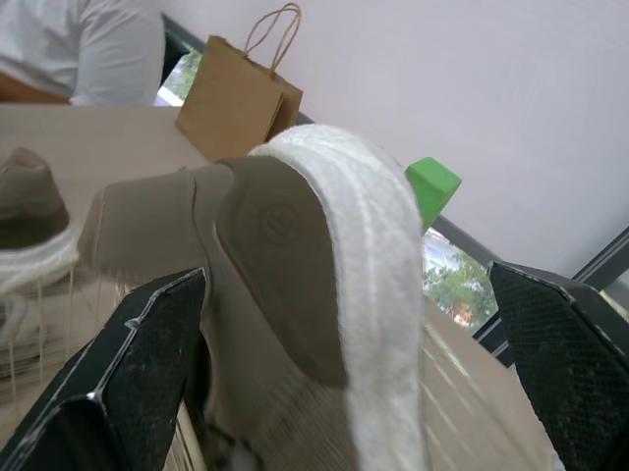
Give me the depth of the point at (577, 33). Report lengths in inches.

Its depth is about 18.6in.

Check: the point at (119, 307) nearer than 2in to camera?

No

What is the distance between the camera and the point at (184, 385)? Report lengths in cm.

Roughly 8.7cm from the viewpoint.

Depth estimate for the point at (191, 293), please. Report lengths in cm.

Close to 9.2cm.

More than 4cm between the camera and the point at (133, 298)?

Yes

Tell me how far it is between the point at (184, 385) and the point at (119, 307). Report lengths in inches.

I'd say 1.0in.

